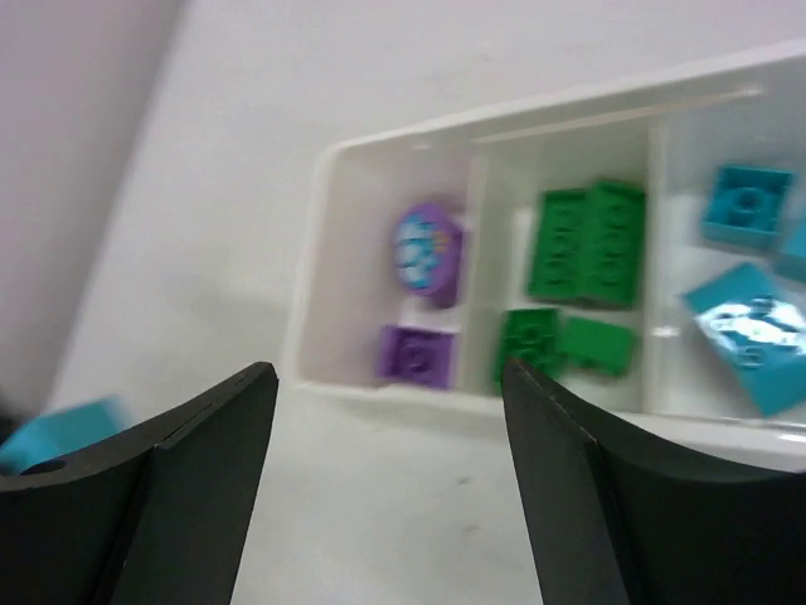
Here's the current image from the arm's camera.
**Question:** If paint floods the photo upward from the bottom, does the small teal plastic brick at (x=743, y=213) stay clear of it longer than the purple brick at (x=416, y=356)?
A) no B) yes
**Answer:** B) yes

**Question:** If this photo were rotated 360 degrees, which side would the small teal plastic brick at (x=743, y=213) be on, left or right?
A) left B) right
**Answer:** B) right

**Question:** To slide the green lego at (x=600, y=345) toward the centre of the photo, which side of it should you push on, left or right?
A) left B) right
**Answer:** B) right

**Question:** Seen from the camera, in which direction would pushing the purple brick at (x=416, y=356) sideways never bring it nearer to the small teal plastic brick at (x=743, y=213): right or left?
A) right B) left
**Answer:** B) left

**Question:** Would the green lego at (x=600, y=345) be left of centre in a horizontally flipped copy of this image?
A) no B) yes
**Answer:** B) yes

